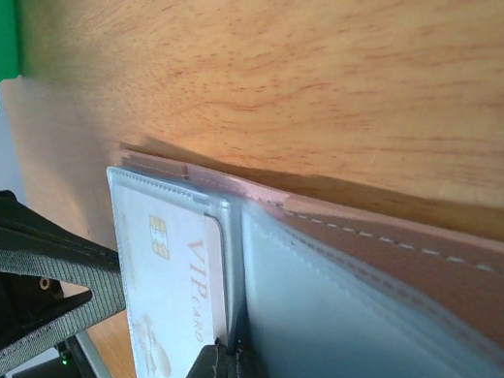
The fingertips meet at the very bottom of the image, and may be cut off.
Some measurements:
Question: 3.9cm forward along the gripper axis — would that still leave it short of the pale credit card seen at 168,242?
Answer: Nope.

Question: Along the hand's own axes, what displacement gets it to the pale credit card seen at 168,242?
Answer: Left: 1.6cm, up: 2.5cm, forward: 1.8cm.

